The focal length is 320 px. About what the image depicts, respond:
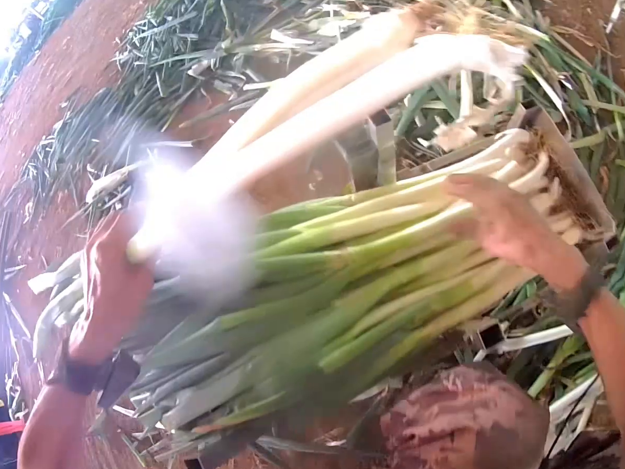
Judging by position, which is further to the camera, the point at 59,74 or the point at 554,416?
the point at 59,74

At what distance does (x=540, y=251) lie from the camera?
270mm

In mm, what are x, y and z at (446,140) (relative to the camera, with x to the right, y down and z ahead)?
(116, -83, 256)

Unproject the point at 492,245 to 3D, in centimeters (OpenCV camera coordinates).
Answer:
(19.7, 0.9, 31.4)

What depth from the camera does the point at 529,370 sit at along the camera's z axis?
0.58m

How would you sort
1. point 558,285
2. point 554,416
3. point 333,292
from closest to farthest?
point 558,285, point 333,292, point 554,416

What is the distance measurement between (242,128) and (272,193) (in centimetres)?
67.2

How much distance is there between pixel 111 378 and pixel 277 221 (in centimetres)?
31.6

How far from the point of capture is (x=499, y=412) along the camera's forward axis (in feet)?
0.71

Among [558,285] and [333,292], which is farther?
[333,292]

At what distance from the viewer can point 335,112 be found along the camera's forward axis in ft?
0.61

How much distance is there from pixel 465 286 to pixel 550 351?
0.45m

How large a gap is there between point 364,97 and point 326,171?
2.320 feet

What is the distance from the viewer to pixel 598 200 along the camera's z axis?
1.268ft

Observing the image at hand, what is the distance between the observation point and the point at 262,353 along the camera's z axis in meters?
0.39

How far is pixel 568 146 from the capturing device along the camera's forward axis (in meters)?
0.41

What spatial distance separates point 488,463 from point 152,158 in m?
1.27

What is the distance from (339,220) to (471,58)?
1.017 ft

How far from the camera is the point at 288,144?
202mm

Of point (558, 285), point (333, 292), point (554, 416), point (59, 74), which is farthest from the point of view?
point (59, 74)

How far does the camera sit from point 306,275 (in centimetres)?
41.4

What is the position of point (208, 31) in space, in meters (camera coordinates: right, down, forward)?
(-0.463, -0.928, 1.193)
